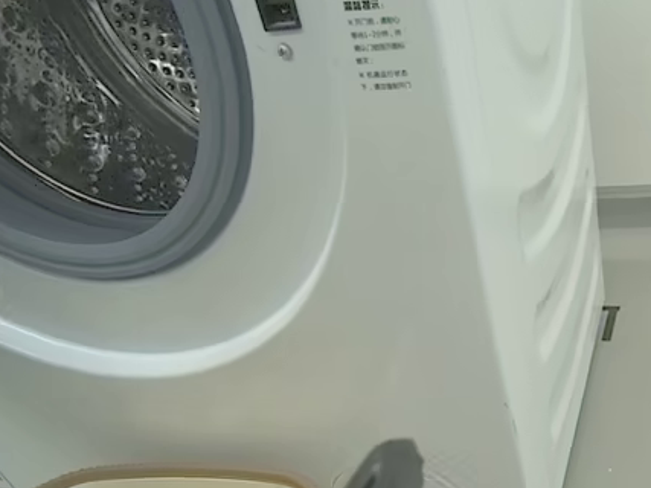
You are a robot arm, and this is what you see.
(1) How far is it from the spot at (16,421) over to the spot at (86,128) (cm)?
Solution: 26.0
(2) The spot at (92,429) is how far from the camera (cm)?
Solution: 70.7
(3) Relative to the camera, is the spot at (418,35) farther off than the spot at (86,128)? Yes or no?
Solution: no
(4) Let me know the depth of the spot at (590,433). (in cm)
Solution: 73.6
